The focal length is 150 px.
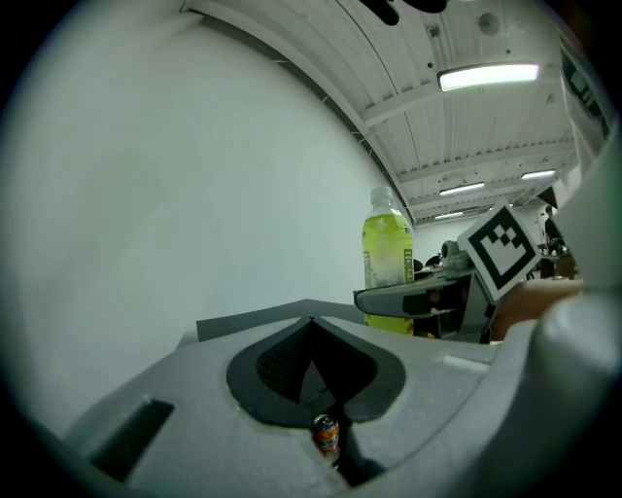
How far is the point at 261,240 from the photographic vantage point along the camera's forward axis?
52.3 centimetres

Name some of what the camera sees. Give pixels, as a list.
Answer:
- small orange can (326, 434)

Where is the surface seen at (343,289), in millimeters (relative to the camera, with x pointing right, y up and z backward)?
(202, -276, -905)

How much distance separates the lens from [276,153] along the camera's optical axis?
626mm

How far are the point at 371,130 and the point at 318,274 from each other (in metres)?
2.008

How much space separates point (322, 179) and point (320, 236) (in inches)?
15.29

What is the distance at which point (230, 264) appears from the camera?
0.427 m

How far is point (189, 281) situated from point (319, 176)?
2.793 ft

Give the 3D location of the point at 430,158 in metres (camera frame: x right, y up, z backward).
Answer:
(2.227, 1.666, -2.078)

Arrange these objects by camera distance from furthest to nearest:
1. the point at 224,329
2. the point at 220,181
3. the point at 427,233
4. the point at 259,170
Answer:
the point at 427,233 > the point at 259,170 > the point at 220,181 > the point at 224,329

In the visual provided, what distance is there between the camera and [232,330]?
0.271m

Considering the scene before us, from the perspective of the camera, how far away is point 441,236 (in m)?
5.084

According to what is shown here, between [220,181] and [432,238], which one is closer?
[220,181]

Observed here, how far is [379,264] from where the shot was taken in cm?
15.3

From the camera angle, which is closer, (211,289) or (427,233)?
(211,289)

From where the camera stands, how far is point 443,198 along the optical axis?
136.40 inches

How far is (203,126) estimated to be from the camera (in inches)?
14.58

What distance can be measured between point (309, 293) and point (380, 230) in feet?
1.910
